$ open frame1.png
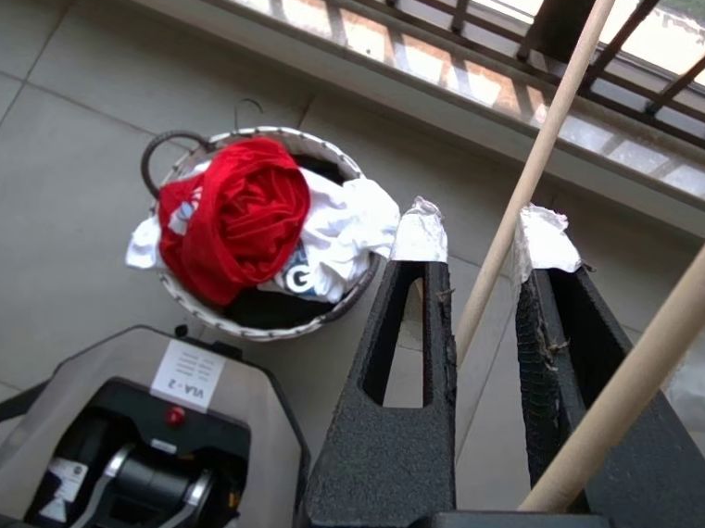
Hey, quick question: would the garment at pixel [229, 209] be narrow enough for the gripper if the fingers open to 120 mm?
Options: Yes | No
No
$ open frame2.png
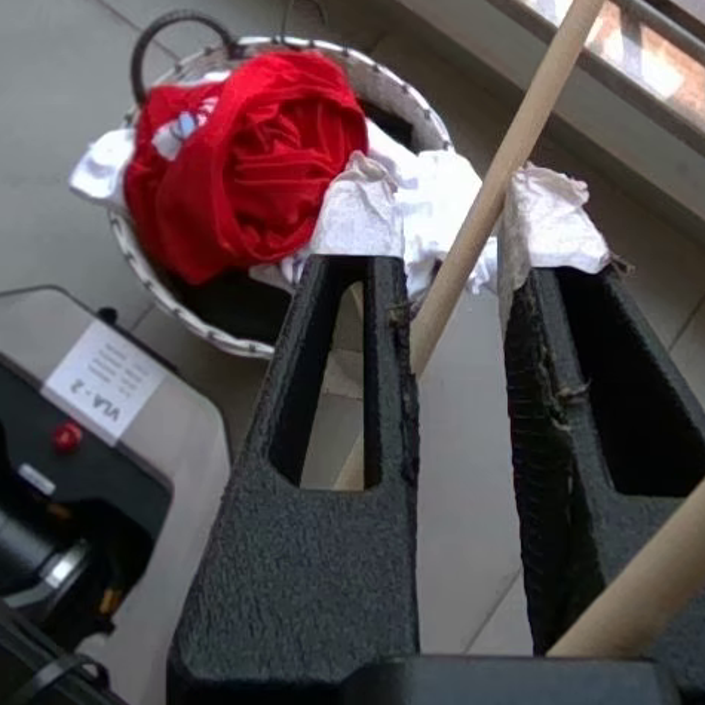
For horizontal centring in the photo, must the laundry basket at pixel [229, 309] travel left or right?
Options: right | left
right
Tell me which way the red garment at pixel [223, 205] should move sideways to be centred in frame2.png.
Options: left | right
right
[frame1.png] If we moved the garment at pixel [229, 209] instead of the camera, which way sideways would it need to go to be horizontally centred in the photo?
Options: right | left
right
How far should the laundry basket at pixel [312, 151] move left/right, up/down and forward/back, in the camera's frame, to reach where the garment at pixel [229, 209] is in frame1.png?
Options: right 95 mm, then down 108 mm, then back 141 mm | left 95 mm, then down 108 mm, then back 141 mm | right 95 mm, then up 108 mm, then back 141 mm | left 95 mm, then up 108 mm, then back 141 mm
left 95 mm, then down 108 mm, then back 141 mm
